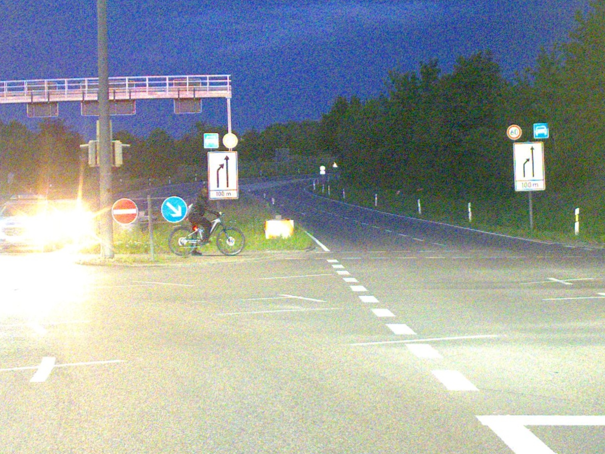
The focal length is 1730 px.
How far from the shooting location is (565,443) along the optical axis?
1089 cm

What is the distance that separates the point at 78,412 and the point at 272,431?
171 cm

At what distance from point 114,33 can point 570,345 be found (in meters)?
25.3

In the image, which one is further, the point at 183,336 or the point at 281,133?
the point at 281,133

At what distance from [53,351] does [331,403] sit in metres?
5.28

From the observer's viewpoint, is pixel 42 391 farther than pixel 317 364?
No

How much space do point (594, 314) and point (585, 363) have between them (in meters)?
6.94

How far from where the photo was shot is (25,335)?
1966cm

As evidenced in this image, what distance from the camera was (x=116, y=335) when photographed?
19.8m

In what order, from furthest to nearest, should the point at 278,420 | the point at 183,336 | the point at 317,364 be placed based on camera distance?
the point at 183,336 → the point at 317,364 → the point at 278,420

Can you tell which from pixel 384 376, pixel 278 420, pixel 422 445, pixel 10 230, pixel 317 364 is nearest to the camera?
pixel 422 445

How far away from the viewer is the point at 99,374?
15274 mm

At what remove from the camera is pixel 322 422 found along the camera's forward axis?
12.0 m

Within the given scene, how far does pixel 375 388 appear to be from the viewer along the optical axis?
14171 millimetres

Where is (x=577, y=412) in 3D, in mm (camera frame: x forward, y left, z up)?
(12476, -1980, -1326)

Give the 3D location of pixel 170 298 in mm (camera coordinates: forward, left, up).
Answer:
(27030, 2079, -1105)

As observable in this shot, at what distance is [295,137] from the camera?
72.7 metres

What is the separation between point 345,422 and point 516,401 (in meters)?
1.78

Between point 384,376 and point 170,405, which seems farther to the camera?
point 384,376

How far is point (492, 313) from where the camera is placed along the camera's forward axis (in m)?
23.6

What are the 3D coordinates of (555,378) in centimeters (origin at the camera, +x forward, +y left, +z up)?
(1492, -218, -129)

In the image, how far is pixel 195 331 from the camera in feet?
67.1

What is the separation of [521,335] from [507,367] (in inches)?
157
